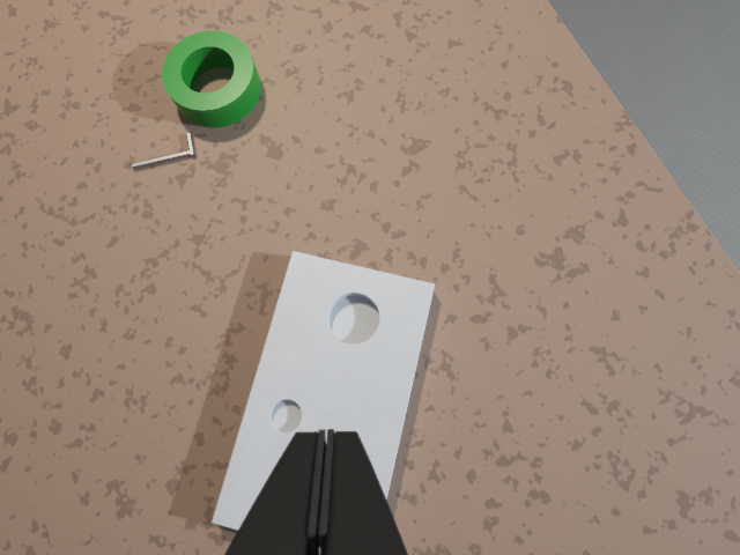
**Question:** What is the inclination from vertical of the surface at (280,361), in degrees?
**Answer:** 90

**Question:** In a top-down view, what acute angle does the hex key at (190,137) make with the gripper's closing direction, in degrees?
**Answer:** 13

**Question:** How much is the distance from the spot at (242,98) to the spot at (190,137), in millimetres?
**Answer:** 40

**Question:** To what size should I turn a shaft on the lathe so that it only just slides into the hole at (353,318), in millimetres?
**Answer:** 28

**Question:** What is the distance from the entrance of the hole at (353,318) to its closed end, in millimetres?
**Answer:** 7

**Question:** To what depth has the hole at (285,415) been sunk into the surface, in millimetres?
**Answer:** 4

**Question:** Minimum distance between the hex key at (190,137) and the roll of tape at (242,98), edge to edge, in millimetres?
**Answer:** 7

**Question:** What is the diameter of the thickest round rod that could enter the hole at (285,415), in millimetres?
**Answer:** 16

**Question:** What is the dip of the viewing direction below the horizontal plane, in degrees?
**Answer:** 76

